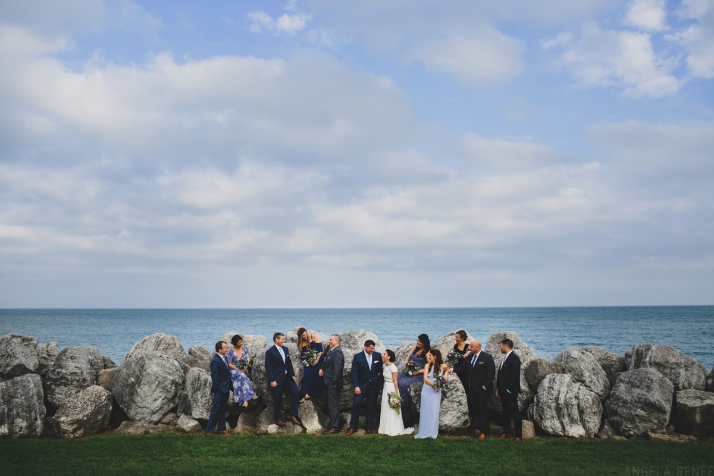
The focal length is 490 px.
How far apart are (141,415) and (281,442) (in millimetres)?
4093

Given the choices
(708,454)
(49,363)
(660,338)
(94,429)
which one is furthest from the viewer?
(660,338)

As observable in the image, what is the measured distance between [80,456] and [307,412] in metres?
5.13

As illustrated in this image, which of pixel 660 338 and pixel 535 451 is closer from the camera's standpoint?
pixel 535 451

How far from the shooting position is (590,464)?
969cm

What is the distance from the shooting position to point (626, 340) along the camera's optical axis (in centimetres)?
5203

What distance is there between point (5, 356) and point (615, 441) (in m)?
16.4

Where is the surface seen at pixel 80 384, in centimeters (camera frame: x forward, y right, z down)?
(1371, -769, 406)

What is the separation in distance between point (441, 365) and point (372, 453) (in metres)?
2.89

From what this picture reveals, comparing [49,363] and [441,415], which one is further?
[49,363]

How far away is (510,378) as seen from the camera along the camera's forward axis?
1205 cm

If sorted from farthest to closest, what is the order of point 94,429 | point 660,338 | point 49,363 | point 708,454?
point 660,338 > point 49,363 > point 94,429 > point 708,454

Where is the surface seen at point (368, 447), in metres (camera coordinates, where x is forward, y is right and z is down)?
(10.98, 0.24, 4.65)

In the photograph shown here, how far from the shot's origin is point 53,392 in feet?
44.4

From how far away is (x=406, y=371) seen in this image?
43.2 feet

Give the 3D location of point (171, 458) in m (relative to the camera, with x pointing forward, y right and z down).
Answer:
(10.23, -3.85, 4.57)

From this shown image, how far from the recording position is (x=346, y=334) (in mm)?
17000

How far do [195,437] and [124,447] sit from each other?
5.16 feet

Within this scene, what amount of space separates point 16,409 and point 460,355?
1126 centimetres

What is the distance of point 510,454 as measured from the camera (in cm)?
1040

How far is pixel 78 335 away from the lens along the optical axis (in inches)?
2591

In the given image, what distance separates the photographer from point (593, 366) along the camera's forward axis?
13312 mm

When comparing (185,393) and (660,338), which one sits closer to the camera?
(185,393)
